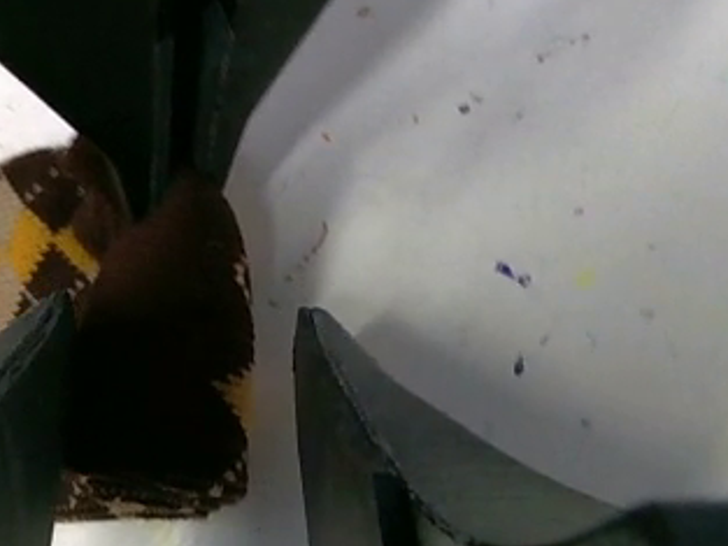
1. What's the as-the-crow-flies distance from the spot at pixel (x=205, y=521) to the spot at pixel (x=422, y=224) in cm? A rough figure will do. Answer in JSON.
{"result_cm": 7}
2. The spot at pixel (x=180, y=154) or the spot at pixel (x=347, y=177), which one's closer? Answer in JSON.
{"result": "spot at pixel (x=180, y=154)"}
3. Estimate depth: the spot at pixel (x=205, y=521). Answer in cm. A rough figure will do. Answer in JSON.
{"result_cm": 17}
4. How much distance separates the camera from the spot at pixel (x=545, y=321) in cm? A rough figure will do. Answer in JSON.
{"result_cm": 16}
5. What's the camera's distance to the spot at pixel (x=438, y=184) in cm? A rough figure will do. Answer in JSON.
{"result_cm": 17}
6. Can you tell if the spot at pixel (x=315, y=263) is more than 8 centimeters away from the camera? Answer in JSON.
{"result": true}
